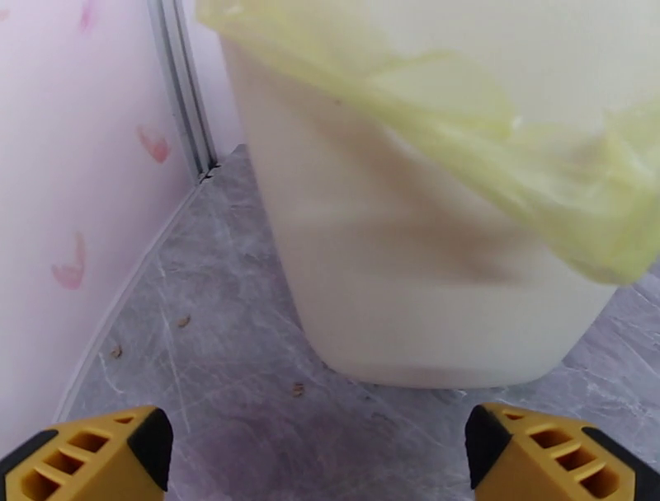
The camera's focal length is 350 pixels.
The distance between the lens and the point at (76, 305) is 27.3 centimeters.
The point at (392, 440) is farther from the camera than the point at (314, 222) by 5.4 centimeters.
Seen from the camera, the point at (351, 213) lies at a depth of 10.5 centimeters.
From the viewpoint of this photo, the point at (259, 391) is 19.9 centimeters away.
